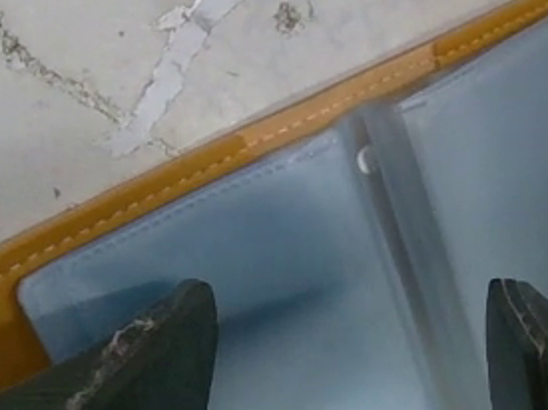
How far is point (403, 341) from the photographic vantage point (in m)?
0.178

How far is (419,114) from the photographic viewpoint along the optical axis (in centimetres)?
16.1

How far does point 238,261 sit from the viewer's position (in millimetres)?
158

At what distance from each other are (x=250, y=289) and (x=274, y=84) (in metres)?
0.038

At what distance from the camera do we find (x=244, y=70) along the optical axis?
0.156 metres

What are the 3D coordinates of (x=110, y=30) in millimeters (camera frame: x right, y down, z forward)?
(-26, -28, 144)

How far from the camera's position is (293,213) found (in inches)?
6.33

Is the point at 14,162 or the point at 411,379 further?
the point at 411,379

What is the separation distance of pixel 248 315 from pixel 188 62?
0.047 meters

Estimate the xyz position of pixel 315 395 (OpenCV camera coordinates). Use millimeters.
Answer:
(9, 37, 171)

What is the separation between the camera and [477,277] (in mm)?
179

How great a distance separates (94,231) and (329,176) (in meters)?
0.043

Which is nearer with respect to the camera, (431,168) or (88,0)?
(88,0)

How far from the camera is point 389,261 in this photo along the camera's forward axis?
0.565ft

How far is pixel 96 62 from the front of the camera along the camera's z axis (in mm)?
144

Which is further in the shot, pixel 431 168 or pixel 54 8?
pixel 431 168

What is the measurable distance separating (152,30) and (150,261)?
3.9 cm

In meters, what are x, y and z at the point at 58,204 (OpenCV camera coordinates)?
(-0.034, 0.000, 0.147)

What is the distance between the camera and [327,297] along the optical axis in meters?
0.168

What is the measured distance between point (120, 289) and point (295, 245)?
3.3 centimetres
